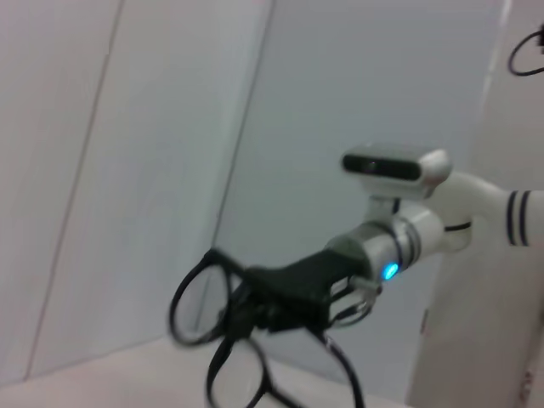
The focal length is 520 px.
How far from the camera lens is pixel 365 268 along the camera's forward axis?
1.544 feet

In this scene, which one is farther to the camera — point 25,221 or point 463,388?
point 463,388

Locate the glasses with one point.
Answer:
(225, 342)

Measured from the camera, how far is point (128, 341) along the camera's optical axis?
756 mm

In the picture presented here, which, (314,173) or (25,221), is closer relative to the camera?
(25,221)

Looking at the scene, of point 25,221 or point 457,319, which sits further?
point 457,319

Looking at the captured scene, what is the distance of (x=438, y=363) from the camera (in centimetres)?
165.0

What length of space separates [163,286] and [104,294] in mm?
144

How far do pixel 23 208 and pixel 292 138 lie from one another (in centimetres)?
50.1

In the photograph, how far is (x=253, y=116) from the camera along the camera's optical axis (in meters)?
0.93

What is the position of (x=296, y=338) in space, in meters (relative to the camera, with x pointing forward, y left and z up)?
(0.878, -0.051, -0.224)

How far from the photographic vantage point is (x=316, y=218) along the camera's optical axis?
882 millimetres

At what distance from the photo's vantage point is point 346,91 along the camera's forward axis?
891mm

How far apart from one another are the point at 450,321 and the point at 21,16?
60.01 inches

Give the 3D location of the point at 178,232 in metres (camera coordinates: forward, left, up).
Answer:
(0.808, 0.136, -0.041)

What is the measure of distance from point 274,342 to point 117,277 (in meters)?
0.32

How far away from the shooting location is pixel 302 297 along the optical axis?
0.41 metres

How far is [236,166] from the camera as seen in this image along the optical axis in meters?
0.93
